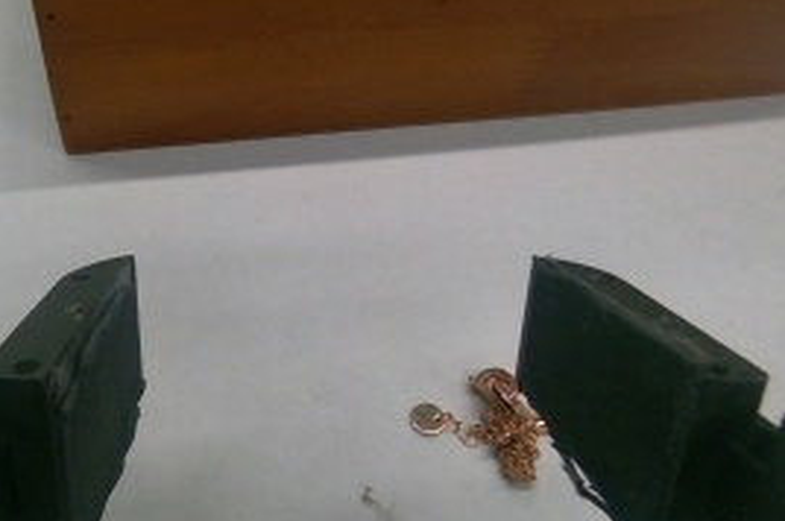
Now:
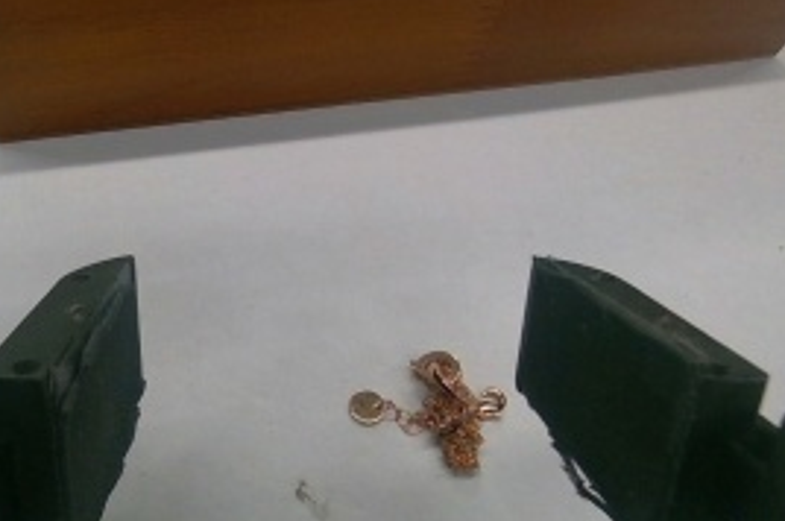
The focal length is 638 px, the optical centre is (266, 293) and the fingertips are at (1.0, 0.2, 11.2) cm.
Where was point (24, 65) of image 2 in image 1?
[103, 83]
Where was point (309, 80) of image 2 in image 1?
[367, 103]
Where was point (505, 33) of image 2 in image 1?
[556, 63]
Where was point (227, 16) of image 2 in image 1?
[296, 41]
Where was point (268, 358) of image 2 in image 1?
[332, 369]
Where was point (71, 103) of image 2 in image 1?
[143, 119]
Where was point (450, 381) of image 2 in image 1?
[509, 396]
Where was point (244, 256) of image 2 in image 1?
[306, 270]
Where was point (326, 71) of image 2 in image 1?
[385, 95]
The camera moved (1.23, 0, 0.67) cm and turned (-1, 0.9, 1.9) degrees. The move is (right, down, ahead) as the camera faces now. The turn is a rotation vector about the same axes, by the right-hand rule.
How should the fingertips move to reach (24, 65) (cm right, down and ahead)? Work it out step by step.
Same point in image 1: (103, 83)
Lens distortion: small
With the camera's turn undone = (103, 83) rotated by (1, -0.9, -1.9) degrees = (84, 75)
Parallax in x = 84 − 24 = 60 px
Pixels from centre = 84 − 266 = -182 px
Depth = (focal length × move right − pixels from centre × move ahead) / parallax = (638 × 1.23 − (-182) × 0.67) / 60 = (784.74 − (-121.94)) / 60 = 906.68 / 60 = 15.1 cm
Right of the camera = (x − centre x) × depth / focal length = (24 − 266) × 15.1 / 638 = -5.7 cm
Down from the camera = (y − centre y) × depth / focal length = (65 − 293) × 15.1 / 638 = -5.4 cm
From the fingertips = (right, down, depth) − fingertips = (-5.7, -5.4, 15.1) − (1.0, 0.2, 11.2) = (-6.7, -5.6, 3.9) cm
Would closing now pinch that exact spot? no
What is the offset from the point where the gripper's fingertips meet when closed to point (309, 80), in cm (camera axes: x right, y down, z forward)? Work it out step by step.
Same point in image 1: (367, 103)
Lens distortion: small
With the camera's turn undone = (367, 103) rotated by (1, -0.9, -1.9) degrees = (351, 88)
Parallax in x = 351 − 309 = 42 px
Pixels from centre = 351 − 266 = 85 px
Depth = (focal length × move right − pixels from centre × move ahead) / parallax = (638 × 1.23 − 85 × 0.67) / 42 = (784.74 − 56.95) / 42 = 727.79 / 42 = 17.3 cm
Right of the camera = (x − centre x) × depth / focal length = (309 − 266) × 17.3 / 638 = 1.2 cm
Down from the camera = (y − centre y) × depth / focal length = (80 − 293) × 17.3 / 638 = -5.8 cm
From the fingertips = (right, down, depth) − fingertips = (1.2, -5.8, 17.3) − (1.0, 0.2, 11.2) = (0.2, -6.0, 6.1) cm
Would closing now pinch that exact spot? no
